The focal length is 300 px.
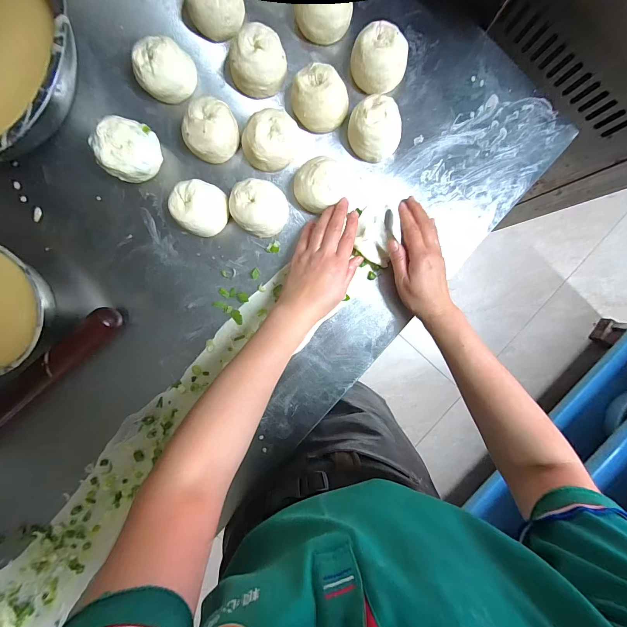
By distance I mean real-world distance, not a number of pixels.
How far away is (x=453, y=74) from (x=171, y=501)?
2.032ft

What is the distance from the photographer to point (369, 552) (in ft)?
0.684

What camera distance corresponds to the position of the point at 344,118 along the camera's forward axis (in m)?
0.414

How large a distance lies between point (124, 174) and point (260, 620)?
0.465 meters

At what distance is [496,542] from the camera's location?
227 mm

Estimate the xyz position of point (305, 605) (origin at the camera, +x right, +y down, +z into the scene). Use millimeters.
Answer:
(-5, 176, 181)

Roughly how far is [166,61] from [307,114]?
0.600 ft

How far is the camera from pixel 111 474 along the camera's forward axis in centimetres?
44.9

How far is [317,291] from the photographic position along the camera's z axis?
0.375 m

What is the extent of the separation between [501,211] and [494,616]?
0.476 meters

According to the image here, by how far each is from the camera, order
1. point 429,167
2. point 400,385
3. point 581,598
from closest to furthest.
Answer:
point 581,598, point 429,167, point 400,385

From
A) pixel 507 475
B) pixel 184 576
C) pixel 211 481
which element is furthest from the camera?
pixel 507 475

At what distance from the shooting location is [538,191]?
2.334 feet

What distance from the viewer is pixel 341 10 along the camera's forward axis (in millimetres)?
387

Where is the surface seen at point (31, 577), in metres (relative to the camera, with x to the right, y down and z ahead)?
(-0.431, 0.403, 0.461)

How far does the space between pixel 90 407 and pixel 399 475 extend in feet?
1.572

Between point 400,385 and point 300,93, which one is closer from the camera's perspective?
point 300,93

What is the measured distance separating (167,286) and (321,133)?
0.307 metres

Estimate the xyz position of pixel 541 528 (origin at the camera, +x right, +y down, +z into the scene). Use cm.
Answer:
(19.9, 18.7, 26.3)

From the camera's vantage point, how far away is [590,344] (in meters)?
1.362

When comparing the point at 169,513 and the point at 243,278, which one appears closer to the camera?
the point at 169,513

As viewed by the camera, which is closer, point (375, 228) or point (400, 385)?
point (375, 228)

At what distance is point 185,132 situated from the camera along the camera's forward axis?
387mm
